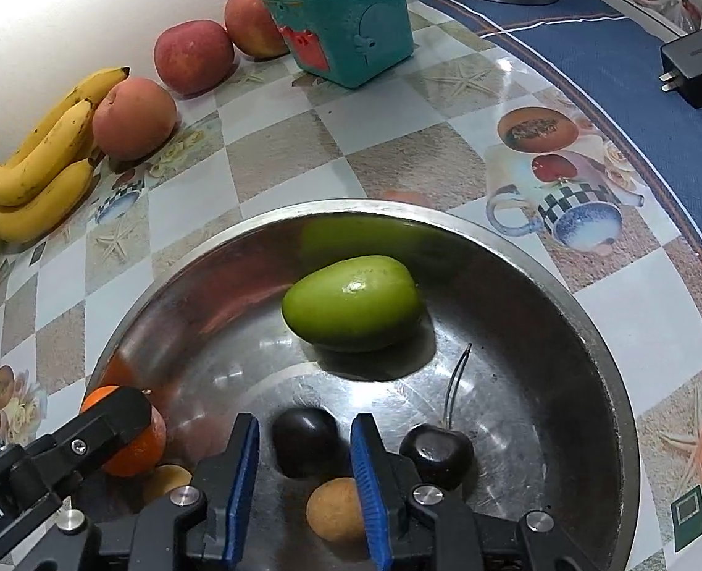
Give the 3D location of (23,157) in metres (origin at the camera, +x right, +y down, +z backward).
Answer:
(-0.316, -0.142, -0.257)

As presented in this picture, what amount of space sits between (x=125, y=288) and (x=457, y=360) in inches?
7.93

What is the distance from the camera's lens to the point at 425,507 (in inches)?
2.85

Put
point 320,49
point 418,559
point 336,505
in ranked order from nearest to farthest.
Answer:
point 418,559, point 336,505, point 320,49

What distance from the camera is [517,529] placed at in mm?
66

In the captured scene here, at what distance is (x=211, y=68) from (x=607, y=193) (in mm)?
312

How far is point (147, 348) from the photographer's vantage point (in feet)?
0.530

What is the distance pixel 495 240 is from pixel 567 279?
0.166 feet

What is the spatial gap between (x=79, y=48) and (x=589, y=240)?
472 millimetres

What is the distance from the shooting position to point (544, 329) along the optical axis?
125 millimetres

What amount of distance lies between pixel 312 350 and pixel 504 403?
8.6cm

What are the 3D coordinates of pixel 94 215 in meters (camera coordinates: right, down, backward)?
(-0.208, -0.064, -0.258)

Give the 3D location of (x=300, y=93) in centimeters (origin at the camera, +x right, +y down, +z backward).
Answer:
(-3.3, -14.5, -25.6)

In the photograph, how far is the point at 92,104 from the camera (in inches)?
10.08

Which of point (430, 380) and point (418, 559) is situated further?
point (430, 380)

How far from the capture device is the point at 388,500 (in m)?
0.076

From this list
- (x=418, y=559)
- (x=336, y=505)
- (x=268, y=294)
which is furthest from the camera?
(x=268, y=294)

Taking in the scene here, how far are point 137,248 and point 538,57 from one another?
324 millimetres

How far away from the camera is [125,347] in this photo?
156 mm

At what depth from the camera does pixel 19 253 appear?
290 millimetres

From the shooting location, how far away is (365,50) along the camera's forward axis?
218 millimetres

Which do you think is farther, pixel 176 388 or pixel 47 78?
pixel 47 78

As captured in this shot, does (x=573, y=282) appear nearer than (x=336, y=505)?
No
